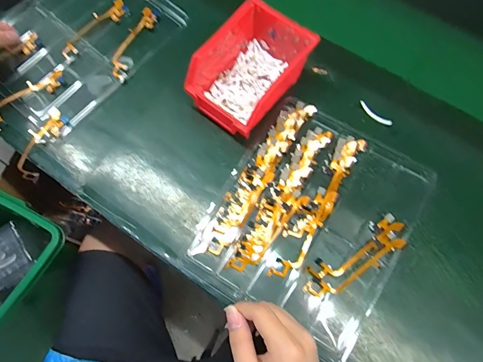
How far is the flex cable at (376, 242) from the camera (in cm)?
39.4
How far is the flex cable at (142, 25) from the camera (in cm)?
49.0
